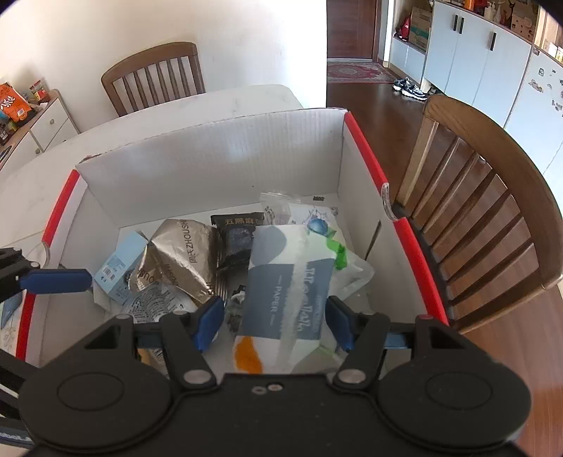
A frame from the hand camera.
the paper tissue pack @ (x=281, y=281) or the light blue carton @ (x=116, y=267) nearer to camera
That's the paper tissue pack.
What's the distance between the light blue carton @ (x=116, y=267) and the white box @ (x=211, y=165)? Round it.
~14 centimeters
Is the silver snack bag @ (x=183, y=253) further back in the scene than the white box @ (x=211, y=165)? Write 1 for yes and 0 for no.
0
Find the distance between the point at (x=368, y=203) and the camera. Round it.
Depth: 19 centimeters.
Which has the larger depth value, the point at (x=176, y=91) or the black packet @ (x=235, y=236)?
Looks like the point at (x=176, y=91).
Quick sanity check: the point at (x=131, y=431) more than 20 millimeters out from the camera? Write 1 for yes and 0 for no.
1
